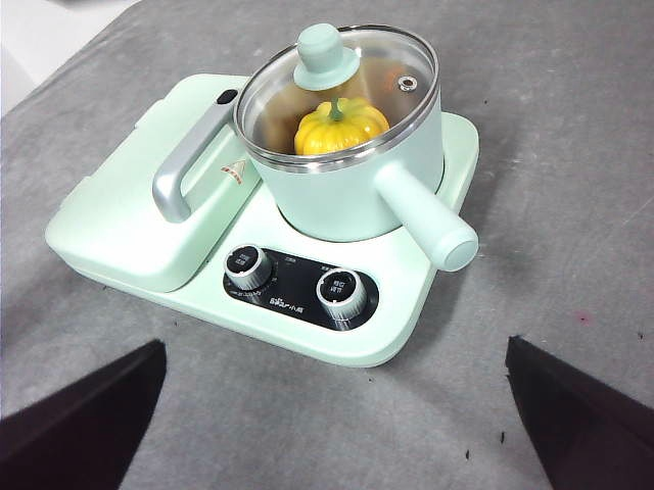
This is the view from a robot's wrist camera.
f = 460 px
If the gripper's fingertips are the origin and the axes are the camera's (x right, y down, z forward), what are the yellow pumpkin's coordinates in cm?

(0.6, -12.9, 25.4)

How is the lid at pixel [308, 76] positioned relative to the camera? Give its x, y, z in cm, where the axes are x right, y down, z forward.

(-1.9, -11.7, 32.1)

